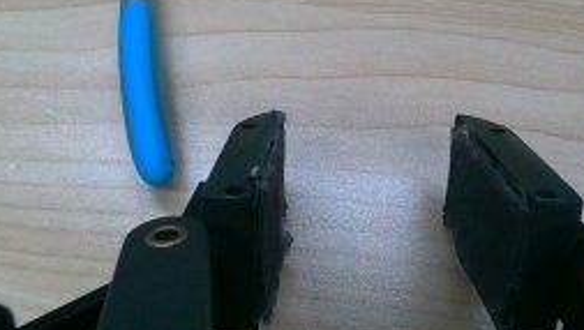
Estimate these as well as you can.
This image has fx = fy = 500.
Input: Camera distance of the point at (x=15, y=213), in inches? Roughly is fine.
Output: 5 in
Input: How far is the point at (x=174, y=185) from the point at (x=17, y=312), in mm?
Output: 39 mm
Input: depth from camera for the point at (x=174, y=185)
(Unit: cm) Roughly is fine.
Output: 12 cm
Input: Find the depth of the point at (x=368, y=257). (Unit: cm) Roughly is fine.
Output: 11 cm
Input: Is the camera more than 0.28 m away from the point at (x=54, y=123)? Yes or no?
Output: no
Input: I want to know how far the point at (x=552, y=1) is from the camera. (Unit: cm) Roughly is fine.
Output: 14 cm
